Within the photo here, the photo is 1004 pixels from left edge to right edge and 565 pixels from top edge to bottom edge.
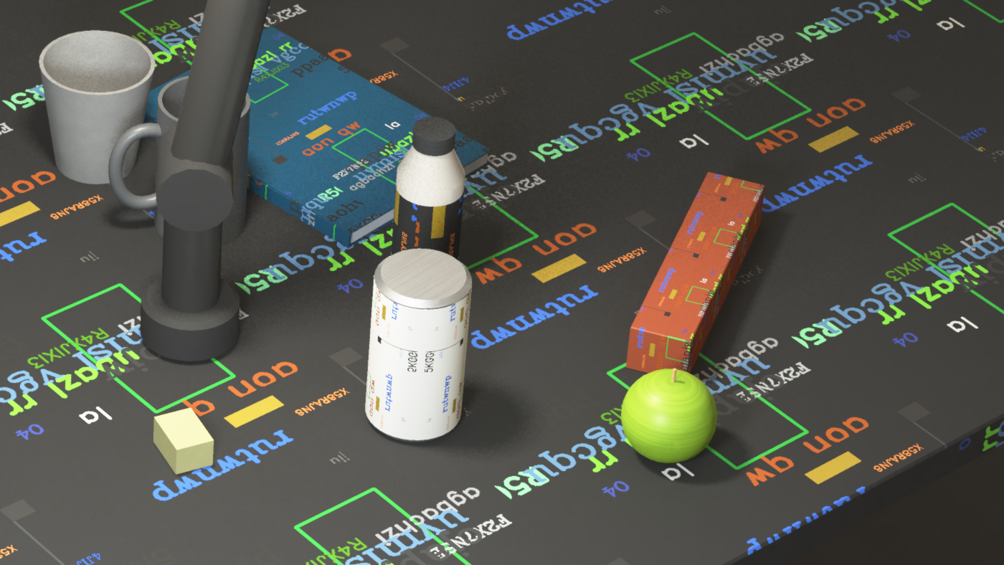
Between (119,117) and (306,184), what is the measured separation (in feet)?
0.484

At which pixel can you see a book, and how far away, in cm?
[327,140], 312.8 cm

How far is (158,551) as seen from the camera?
108.52 inches

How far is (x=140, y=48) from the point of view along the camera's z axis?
3.076 m

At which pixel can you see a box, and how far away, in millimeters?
[695,275], 2984 millimeters

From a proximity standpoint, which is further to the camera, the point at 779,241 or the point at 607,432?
the point at 779,241

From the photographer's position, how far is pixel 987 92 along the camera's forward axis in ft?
10.721

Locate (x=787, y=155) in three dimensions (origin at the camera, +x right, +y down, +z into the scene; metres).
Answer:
(0.216, -0.096, 3.177)

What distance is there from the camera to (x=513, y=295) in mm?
3010

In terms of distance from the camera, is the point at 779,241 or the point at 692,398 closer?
the point at 692,398

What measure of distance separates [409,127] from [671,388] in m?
0.407

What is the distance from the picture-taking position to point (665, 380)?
2.845 meters

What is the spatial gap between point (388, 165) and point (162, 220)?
0.184 meters

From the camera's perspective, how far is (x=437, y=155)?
2.951 m

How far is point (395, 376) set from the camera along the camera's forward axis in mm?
2833

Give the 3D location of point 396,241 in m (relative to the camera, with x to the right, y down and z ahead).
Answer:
(-0.075, -0.030, 2.998)

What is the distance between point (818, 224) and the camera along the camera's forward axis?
310.9 cm

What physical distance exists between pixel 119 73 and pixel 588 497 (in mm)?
526

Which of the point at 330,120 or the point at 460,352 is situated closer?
the point at 460,352
